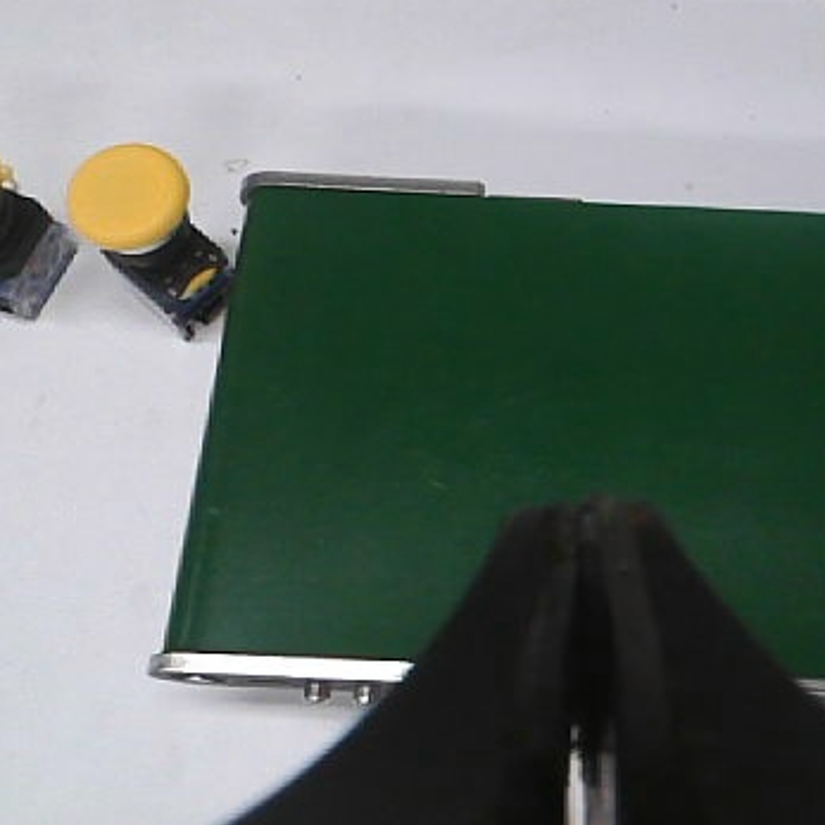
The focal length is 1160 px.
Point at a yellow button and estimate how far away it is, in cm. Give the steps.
Pixel: (129, 191)
Edge pixels: (87, 237), (170, 155)
Size in the image = sqrt((170 - 87)^2 + (237 - 155)^2) = 117 px
Real size ≈ 3.6 cm
Distance from the camera = focal length * real size / size in the image = 1160 * 3.6 / 117 = 35.7 cm
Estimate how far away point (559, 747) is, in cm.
8.7
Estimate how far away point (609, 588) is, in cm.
10.0
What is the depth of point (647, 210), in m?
0.38
